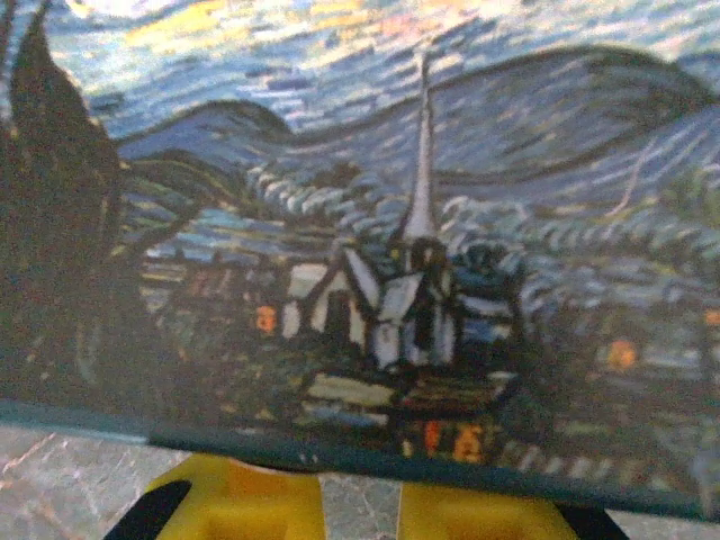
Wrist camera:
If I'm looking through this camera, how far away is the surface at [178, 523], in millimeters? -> About 55mm.
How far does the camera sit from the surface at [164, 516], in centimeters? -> About 5.6cm.
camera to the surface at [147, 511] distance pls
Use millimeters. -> About 58mm.
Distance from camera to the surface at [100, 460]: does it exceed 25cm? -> No.
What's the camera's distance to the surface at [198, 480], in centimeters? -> About 6.4cm.
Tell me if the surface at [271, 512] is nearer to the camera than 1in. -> No.
